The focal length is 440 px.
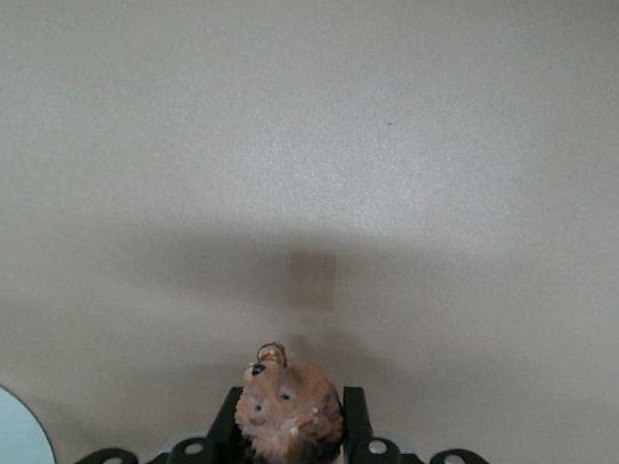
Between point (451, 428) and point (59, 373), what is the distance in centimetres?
20.7

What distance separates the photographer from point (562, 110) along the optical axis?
21.5 cm

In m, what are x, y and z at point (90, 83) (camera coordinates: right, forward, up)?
(-0.108, 0.222, 0.073)

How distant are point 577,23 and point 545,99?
0.039 metres

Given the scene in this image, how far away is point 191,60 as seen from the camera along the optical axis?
22.0cm

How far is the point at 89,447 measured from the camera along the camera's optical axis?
0.763 ft

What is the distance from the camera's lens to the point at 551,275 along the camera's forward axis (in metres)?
0.219

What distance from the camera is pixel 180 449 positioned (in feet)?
0.379

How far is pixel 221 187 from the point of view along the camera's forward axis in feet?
0.731

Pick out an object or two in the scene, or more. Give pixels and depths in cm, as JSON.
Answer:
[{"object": "lion statue", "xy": [288, 421], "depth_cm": 12.2}]

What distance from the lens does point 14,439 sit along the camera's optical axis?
214 mm

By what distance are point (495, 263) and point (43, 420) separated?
0.250m

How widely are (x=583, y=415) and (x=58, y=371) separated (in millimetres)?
276

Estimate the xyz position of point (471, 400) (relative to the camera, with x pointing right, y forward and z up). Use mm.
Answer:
(85, 224, -88)

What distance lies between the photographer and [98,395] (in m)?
0.231
